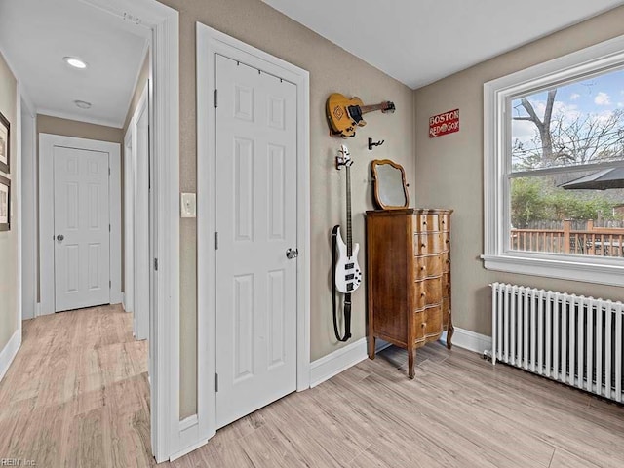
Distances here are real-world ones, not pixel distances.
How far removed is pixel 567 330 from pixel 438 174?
155 centimetres

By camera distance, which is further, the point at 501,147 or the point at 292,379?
the point at 501,147

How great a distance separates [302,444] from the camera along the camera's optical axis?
1.55 m

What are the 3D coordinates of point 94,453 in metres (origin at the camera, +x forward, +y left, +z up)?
(1.49, 1.06, -1.07)

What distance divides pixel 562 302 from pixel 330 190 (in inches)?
68.1

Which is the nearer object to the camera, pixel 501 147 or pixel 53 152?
pixel 501 147

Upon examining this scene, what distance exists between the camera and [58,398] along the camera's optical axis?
196cm

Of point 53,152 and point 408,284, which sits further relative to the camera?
point 53,152

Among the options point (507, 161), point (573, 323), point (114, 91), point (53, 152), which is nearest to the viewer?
point (573, 323)

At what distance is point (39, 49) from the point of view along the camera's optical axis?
2.28 metres

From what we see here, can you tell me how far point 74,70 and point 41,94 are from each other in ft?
2.88

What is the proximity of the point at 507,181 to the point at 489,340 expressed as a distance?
4.29 ft

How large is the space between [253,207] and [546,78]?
2.29 meters

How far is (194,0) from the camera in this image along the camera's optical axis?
1.54 m

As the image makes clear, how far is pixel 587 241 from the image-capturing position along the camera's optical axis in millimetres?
2113

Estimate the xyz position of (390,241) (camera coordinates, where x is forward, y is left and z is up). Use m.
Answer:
(2.31, -0.59, -0.06)

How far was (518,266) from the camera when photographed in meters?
2.35

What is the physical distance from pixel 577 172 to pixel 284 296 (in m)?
2.22

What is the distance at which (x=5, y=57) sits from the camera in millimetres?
2367

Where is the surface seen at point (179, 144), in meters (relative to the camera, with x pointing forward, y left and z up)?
(1.49, 0.64, 0.44)

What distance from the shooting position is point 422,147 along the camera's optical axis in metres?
2.98

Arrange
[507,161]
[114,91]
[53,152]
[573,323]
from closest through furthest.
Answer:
[573,323] → [507,161] → [114,91] → [53,152]

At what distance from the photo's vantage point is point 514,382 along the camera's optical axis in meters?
2.13
